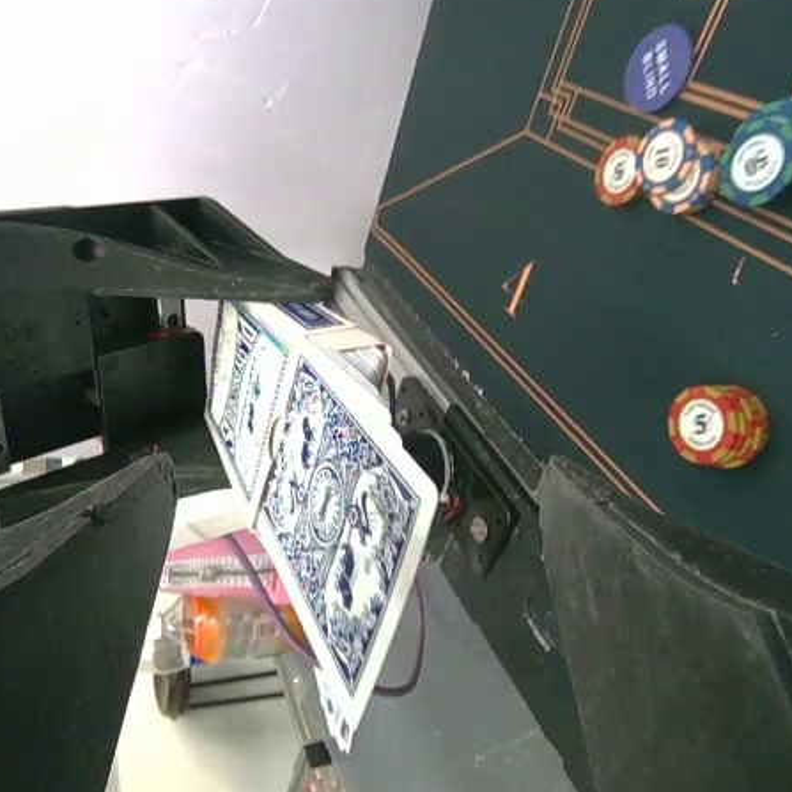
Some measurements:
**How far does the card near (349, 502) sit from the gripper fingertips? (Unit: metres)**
Roughly 0.022 metres.

